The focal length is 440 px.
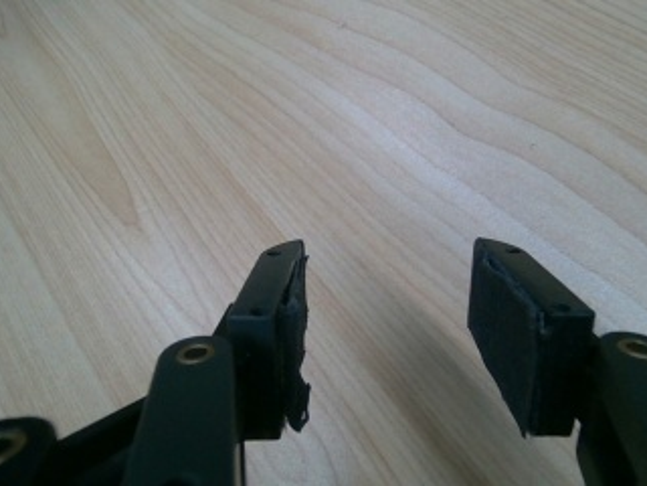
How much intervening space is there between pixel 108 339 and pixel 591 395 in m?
0.144

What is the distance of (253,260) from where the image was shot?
0.150 meters

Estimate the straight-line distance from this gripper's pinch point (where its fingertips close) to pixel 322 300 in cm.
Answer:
3.4

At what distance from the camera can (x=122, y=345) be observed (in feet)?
0.494

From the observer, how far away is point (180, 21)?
201mm

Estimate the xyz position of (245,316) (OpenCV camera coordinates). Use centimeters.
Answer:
(-1.2, 1.2, 7.0)

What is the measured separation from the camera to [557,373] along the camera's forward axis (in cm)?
6.7

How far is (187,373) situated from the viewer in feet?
0.208

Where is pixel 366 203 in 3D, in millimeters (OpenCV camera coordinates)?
(15, -13, 148)

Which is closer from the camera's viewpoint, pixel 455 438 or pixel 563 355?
pixel 563 355

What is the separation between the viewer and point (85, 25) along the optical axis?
0.214m

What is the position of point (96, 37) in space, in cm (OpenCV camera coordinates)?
(-10.5, -9.5, 21.0)

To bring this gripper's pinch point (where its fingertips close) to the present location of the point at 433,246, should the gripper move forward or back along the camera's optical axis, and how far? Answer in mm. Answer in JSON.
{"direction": "forward", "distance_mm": 26}

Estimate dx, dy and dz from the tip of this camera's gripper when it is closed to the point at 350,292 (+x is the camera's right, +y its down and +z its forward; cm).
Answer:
(-0.7, 0.9, 2.7)

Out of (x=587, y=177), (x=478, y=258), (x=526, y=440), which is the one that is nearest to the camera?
(x=478, y=258)

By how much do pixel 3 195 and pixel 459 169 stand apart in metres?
0.182

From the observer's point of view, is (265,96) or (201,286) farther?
(265,96)

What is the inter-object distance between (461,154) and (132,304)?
0.124 m

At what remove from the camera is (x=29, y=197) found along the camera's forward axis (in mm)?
184

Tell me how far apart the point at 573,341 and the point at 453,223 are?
76 mm

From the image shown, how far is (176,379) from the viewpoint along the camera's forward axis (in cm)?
6.2

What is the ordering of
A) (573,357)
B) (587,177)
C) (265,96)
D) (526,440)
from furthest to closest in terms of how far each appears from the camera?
(265,96) > (587,177) > (526,440) > (573,357)

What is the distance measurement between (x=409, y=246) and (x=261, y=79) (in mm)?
93

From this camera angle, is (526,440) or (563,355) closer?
(563,355)

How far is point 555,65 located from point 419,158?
0.059 meters

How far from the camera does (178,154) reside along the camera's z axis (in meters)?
0.174

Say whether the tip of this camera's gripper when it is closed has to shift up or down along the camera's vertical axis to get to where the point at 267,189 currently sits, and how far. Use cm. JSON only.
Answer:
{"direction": "up", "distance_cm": 2.6}
